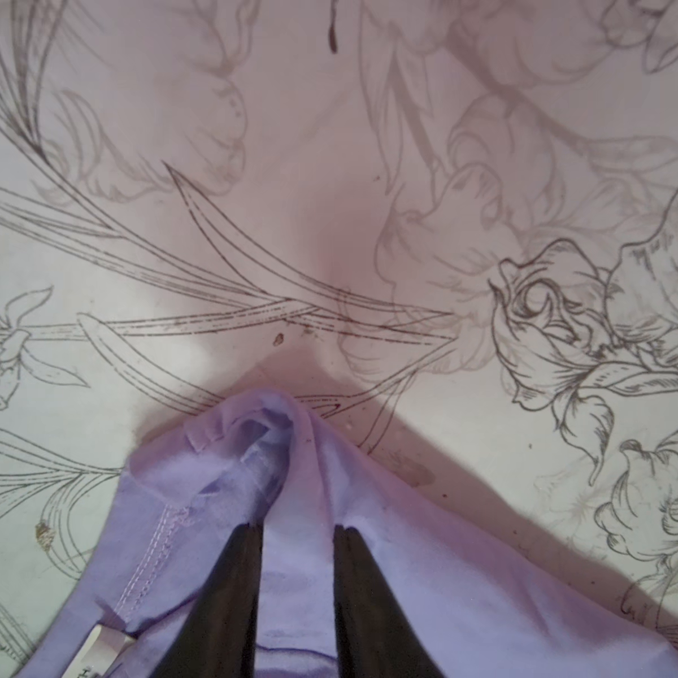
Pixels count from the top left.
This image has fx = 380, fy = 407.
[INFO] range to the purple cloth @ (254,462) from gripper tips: 0.03 meters
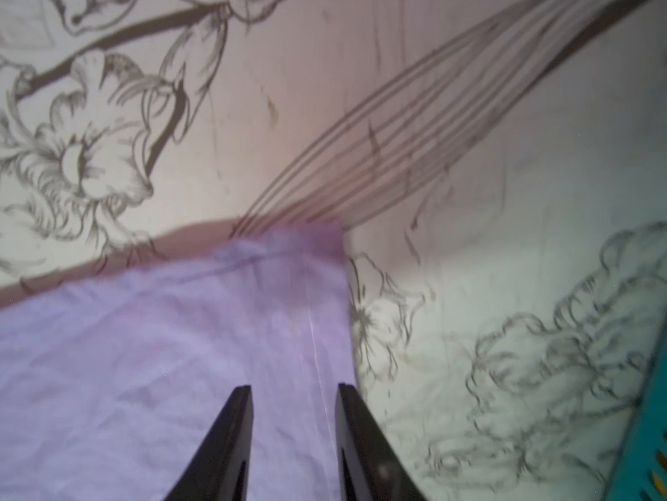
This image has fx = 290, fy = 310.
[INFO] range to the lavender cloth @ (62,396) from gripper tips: 0.12 meters
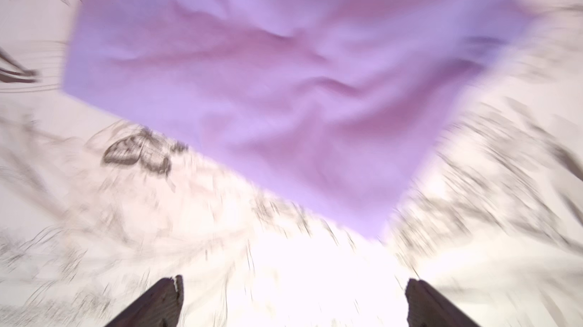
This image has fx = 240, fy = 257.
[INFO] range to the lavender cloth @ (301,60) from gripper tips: 0.14 meters
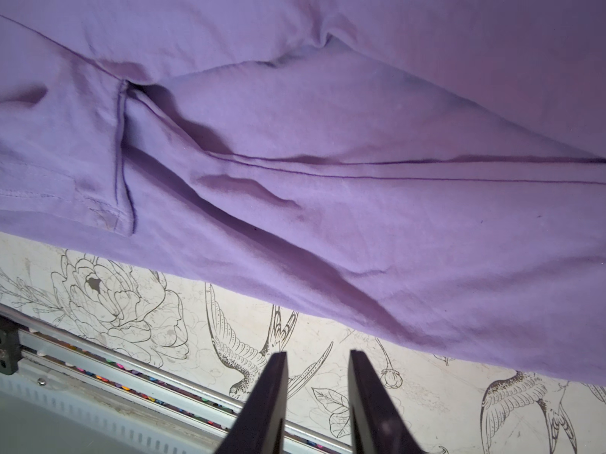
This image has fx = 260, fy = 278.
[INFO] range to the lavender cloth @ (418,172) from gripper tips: 0.12 meters
